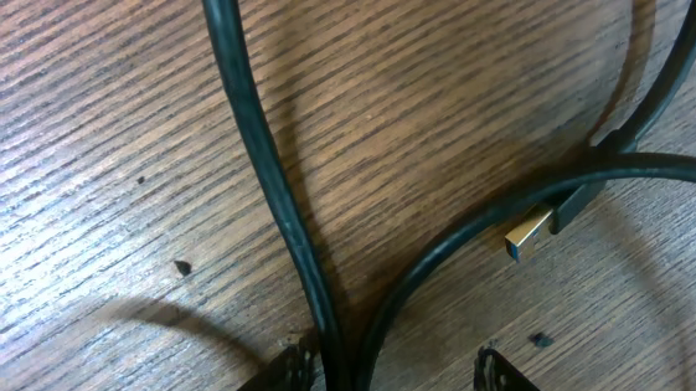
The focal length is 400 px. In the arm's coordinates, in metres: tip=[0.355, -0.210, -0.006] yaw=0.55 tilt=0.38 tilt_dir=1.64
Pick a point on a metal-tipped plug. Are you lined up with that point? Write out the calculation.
Metal-tipped plug: at (530, 231)
Spot straight below the gripper: (388, 352)
Offset right in the image ≈ 0.035 m
Offset up in the image ≈ 0.032 m
Image right, in the arm's axes = (cos(yaw), sin(yaw)) = (cos(0.55), sin(0.55)) = (0.853, 0.523)
Image up, in the arm's axes = (-sin(yaw), cos(yaw)) = (-0.523, 0.853)
Move = offset right × image right + offset up × image up = 0.035 × (0.853, 0.523) + 0.032 × (-0.523, 0.853) = (0.013, 0.046) m
Target = tip + move = (0.355, -0.210) + (0.013, 0.046) = (0.368, -0.164) m
Distance to move = √(0.013² + 0.046²) = 0.048 m
Lined up (within 0.02 m)? 0.048 ≥ 0.02, so no
